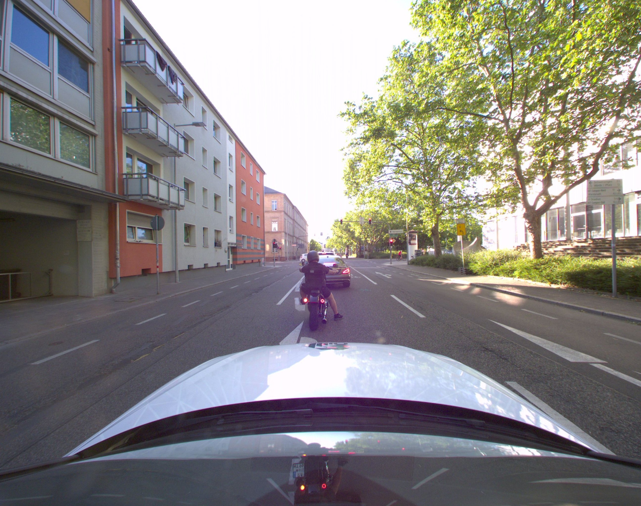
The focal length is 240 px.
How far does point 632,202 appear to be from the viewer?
1787cm

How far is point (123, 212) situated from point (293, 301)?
8.33 metres

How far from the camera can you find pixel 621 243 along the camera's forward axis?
1368 cm

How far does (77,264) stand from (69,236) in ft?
3.65

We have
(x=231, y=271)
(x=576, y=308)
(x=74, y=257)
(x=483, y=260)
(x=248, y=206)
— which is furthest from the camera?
(x=248, y=206)

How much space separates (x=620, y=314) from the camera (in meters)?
5.57

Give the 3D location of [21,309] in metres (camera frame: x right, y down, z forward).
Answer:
(-8.73, 1.65, 6.89)

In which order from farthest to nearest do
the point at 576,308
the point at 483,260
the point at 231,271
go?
1. the point at 231,271
2. the point at 483,260
3. the point at 576,308

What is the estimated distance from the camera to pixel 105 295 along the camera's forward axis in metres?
9.20

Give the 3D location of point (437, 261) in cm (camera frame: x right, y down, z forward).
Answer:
(922, 76, 1964)

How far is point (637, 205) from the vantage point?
17042 mm

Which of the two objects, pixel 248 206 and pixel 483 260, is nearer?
pixel 483 260

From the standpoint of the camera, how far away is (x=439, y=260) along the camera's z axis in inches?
743

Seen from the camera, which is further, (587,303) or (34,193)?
(34,193)

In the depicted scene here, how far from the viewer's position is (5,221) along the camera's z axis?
9049 millimetres

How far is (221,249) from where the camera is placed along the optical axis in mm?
19095

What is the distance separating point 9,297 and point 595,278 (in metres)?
20.3

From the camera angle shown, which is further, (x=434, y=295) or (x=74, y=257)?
(x=74, y=257)

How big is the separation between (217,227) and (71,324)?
13303 millimetres

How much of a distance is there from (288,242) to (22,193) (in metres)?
47.2

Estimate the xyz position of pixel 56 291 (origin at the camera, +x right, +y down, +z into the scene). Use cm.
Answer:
(-1013, 151, 905)

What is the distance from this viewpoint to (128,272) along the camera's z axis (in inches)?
403

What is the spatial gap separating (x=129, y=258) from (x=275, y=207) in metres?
39.8
